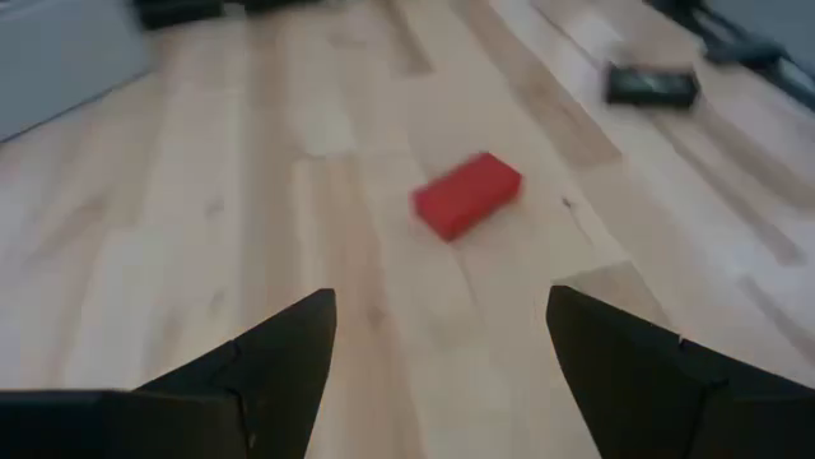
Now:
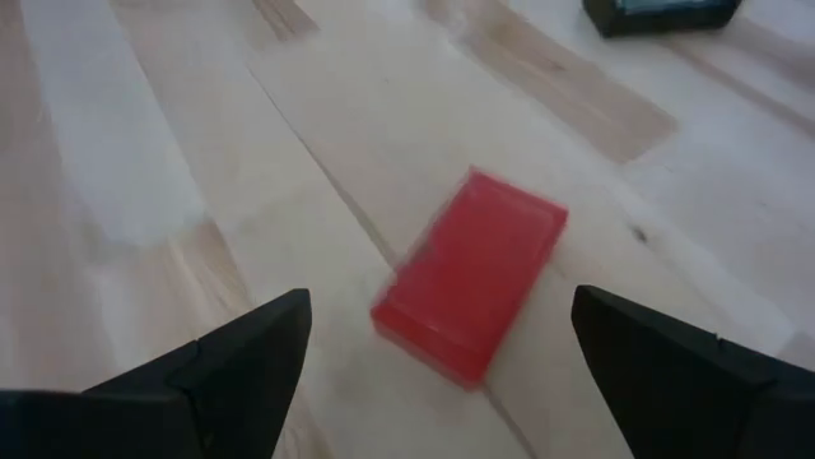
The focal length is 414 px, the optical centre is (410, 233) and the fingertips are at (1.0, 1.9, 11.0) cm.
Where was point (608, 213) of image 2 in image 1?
[554, 190]
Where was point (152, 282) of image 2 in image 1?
[324, 175]
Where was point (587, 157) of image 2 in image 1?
[557, 162]
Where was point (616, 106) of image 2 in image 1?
[590, 140]
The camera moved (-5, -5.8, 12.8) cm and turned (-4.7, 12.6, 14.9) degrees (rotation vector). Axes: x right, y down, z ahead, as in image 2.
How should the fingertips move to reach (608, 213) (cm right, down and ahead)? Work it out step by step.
In image 1: (554, 190)
Lens distortion: small
Without the rotation = (554, 190) rotated by (4.7, -12.6, -14.9) degrees = (441, 135)
Shift in x = 441 - 608 = -167 px
Pixels from centre = 441 - 410 = 31 px
Depth = (focal length * move right - pixels from centre * move ahead) / shift = (414 * (-5) - 31 * 12.8) / (-167) = (-2070 - 396.8) / (-167) = -2466.8 / (-167) = 14.8 cm
Right of the camera = (x - centre x) * depth / focal length = (608 - 410) * 14.8 / 414 = 7.1 cm
Down from the camera = (y - centre y) * depth / focal length = (213 - 233) * 14.8 / 414 = -0.7 cm
From the fingertips = (right, down, depth) - fingertips = (7.1, -0.7, 14.8) - (1.0, 1.9, 11.0) = (6.1, -2.6, 3.8) cm
Is that point where the fingertips would close? no
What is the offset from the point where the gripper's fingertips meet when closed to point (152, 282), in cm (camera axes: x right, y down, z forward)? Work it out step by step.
In image 1: (324, 175)
Lens distortion: small
Without the rotation = (324, 175) rotated by (4.7, -12.6, -14.9) degrees = (204, 173)
Shift in y = 173 - 282 = -109 px
Pixels from centre = 173 - 233 = -60 px
Depth = (focal length * move down - pixels from centre * move ahead) / shift = (414 * (-5.8) - (-60) * 12.8) / (-109) = (-2401.2 - (-768)) / (-109) = -1633.2 / (-109) = 15.0 cm
Right of the camera ≈ -9.5 cm
Down from the camera ≈ 1.8 cm
From the fingertips = (right, down, depth) - fingertips = (-9.5, 1.8, 15.0) - (1.0, 1.9, 11.0) = (-10.5, -0.1, 4.0) cm
Is that point where the fingertips would close? no
